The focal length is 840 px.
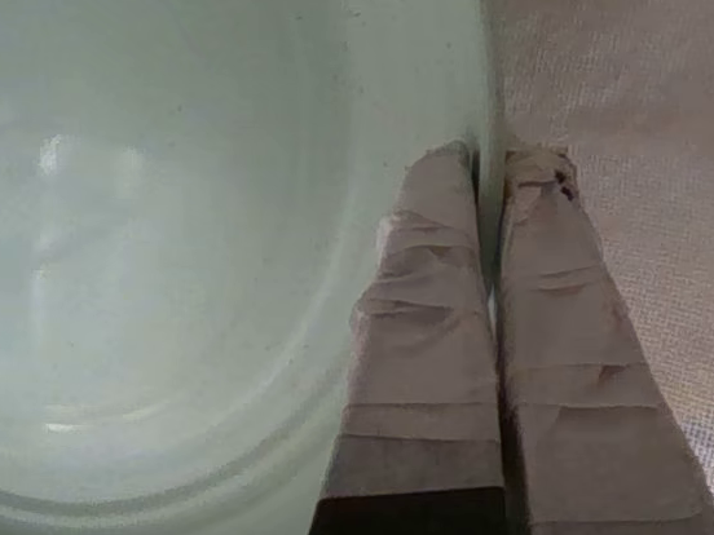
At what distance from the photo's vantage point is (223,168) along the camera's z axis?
191 millimetres

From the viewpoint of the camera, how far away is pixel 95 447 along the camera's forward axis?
0.704ft

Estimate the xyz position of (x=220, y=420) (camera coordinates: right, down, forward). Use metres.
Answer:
(-0.031, 0.035, 0.200)

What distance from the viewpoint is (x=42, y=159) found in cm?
20.3

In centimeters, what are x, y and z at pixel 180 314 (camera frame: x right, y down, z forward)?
(-4.1, 1.1, 20.3)

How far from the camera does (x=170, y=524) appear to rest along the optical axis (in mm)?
204

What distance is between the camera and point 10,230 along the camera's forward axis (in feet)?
0.687

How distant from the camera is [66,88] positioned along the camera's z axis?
0.637 feet

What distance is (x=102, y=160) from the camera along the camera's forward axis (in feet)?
0.655

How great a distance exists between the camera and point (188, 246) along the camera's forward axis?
0.655 ft

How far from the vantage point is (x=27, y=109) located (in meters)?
0.199

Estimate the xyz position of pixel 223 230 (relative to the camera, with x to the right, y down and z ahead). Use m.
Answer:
(-0.030, -0.009, 0.195)
